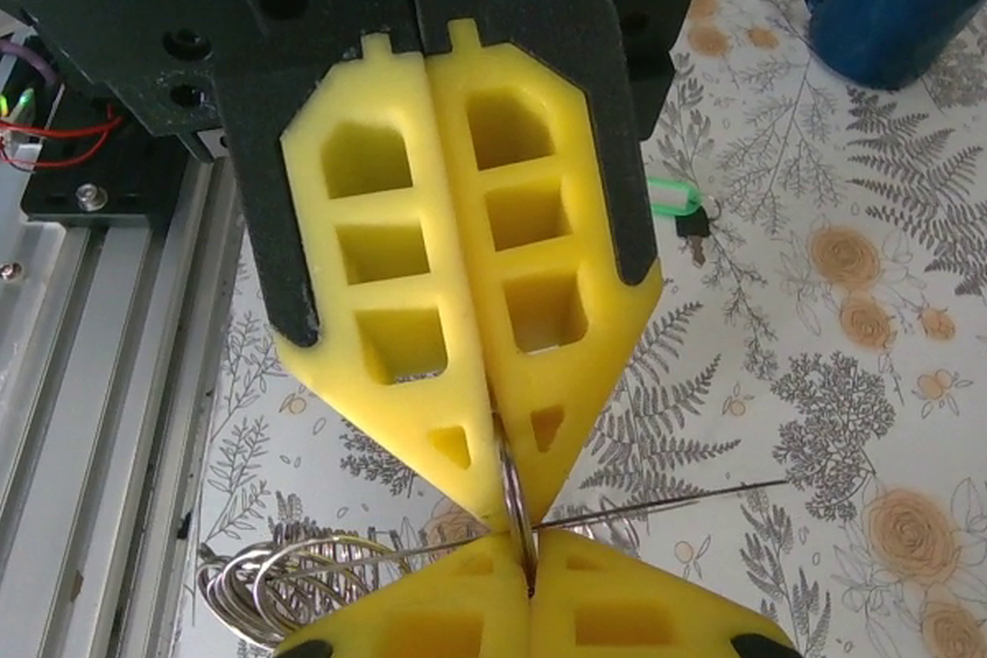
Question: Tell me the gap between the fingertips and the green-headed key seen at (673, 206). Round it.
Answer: My estimate: 11 in.

